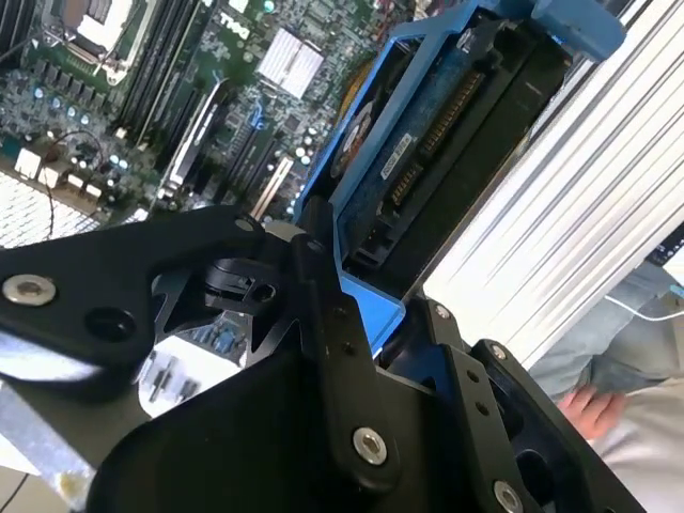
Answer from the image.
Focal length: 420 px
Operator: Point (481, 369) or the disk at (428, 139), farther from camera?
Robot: The disk at (428, 139).
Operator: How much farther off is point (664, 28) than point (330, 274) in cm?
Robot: 28.0 centimetres.
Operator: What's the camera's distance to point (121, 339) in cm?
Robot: 6.8 centimetres.
